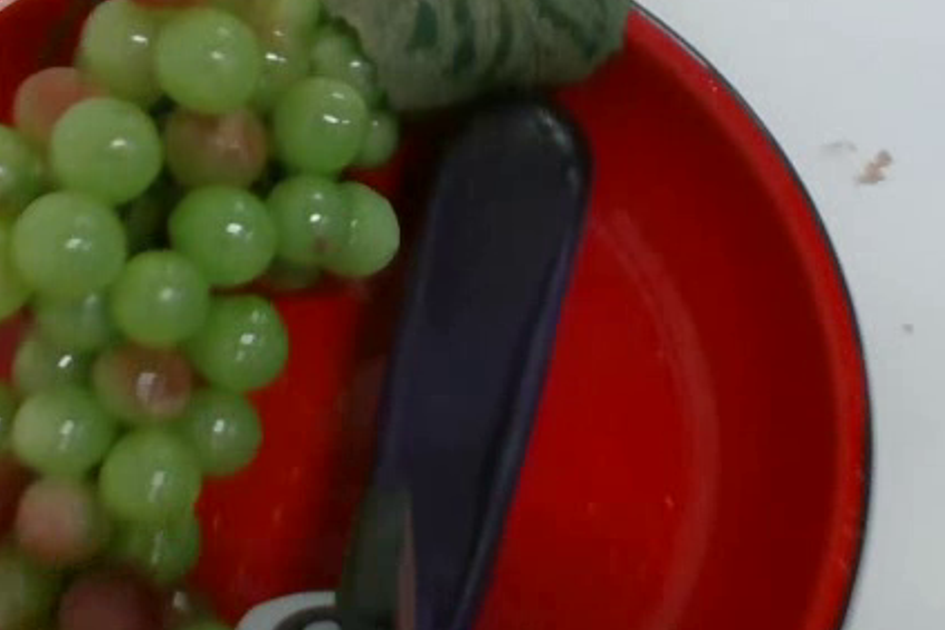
Operator: Using only one horizontal arrow key, which one, left or right, walks a crosshair from the grapes at (137, 313) onto the eggplant at (474, 360)?
Robot: right
Operator: For the shortest reach from an image edge to the grapes at (137, 313), should the arm enter from the left or right edge?
Robot: left
Operator: If you cut the photo in half but wanted to keep the part of the red plate at (709, 450), which half would you throw away, left or right?
Robot: left
